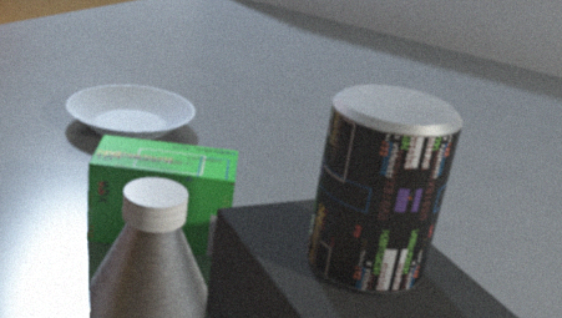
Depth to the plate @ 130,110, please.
35.2 in
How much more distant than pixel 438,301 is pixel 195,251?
6.7 in
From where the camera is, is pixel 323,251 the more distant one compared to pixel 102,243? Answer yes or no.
No
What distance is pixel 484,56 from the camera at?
53.3 in
